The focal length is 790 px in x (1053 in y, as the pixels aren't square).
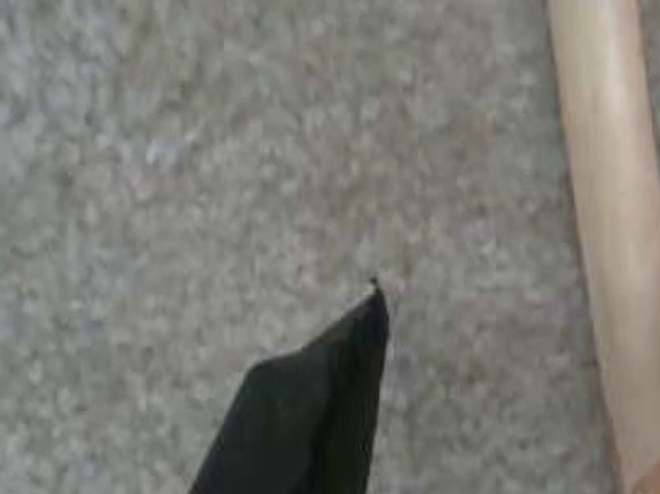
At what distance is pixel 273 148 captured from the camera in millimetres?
141

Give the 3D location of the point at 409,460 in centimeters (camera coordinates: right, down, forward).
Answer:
(1.4, 2.8, 13.7)

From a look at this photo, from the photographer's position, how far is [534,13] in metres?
0.137

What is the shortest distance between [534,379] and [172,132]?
69 mm

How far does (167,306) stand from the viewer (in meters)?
0.142

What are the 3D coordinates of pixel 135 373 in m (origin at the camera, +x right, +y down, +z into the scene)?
(-0.032, 0.016, 0.142)

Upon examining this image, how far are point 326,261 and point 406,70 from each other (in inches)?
1.12

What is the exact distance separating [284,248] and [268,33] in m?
0.027

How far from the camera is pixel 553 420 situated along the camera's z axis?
13.5cm

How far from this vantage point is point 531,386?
135 mm

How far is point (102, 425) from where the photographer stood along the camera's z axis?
142mm

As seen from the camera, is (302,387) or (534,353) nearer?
(302,387)

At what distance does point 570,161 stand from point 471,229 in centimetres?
1.9

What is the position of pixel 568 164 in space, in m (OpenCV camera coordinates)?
(0.042, -0.011, 0.136)

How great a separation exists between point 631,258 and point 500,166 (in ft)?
0.086

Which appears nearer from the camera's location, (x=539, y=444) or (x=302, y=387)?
(x=302, y=387)

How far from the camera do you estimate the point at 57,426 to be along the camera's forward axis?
14.3 centimetres

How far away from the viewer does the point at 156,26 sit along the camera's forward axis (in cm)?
14.2

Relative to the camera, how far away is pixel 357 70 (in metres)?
0.140
